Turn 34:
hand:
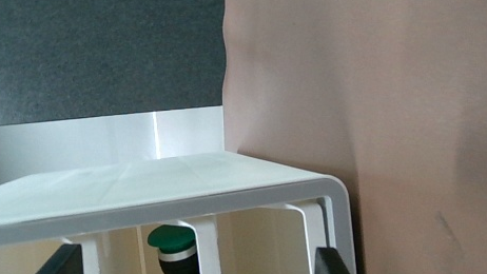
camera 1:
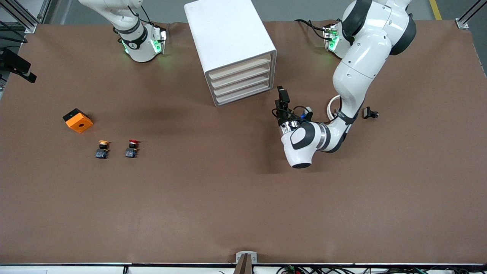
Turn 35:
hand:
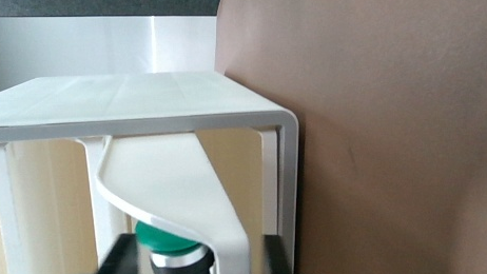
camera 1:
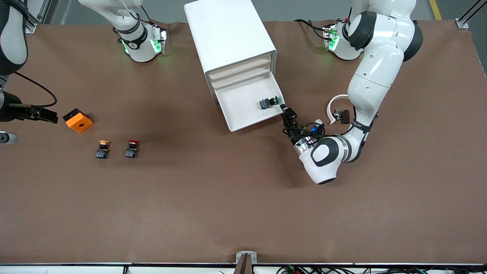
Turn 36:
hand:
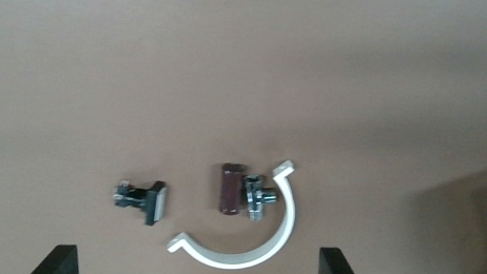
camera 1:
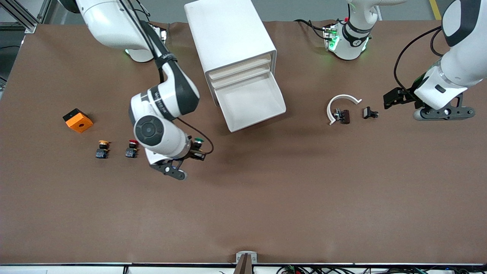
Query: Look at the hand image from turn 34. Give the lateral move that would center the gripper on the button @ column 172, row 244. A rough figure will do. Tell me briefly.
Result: I'd say 1 inch to the left.
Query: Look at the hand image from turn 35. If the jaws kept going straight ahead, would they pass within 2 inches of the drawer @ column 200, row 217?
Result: Yes
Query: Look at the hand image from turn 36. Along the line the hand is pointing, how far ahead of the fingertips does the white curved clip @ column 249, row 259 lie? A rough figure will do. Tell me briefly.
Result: 15 inches or so.
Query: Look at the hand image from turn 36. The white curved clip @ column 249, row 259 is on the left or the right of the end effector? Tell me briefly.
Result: Pretty sure it's right.
